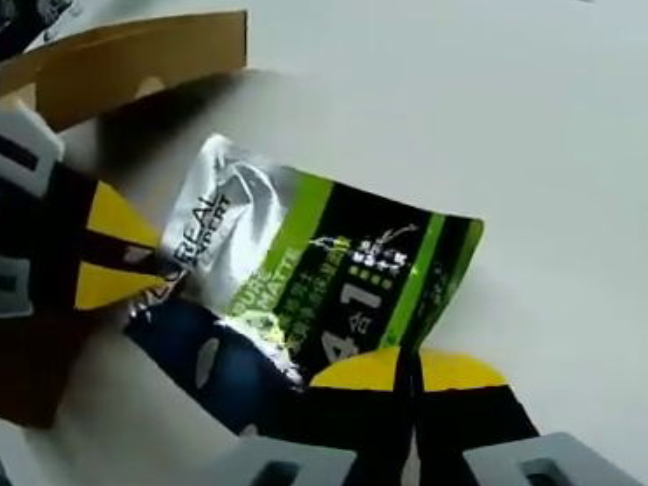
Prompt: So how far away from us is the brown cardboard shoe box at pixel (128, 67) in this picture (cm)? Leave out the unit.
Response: 15.8

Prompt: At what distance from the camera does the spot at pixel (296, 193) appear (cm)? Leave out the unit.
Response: 16.9

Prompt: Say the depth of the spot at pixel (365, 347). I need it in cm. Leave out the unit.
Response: 13.6

